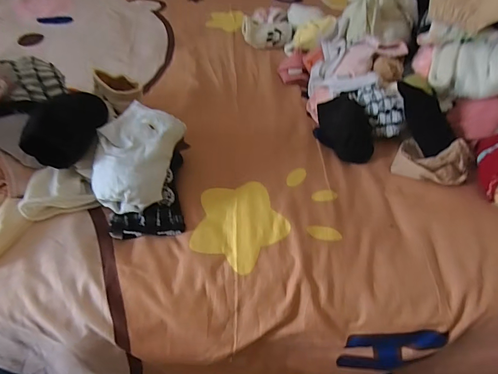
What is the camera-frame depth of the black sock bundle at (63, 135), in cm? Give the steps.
Opposite edges: (87, 92), (39, 163)
True size across the line of sight ≈ 9.3 cm
Size in the image = sqrt((87 - 39)^2 + (163 - 92)^2) = 86 px
Focal length ≈ 360 px
Depth = focal length * true size / size in the image = 360 * 9.3 / 86 = 38.9 cm
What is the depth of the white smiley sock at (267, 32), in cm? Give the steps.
Opposite edges: (241, 30), (292, 37)
True size across the line of sight ≈ 10.5 cm
Size in the image = sqrt((292 - 241)^2 + (37 - 30)^2) = 51 px
Depth = focal length * true size / size in the image = 360 * 10.5 / 51 = 74.1 cm
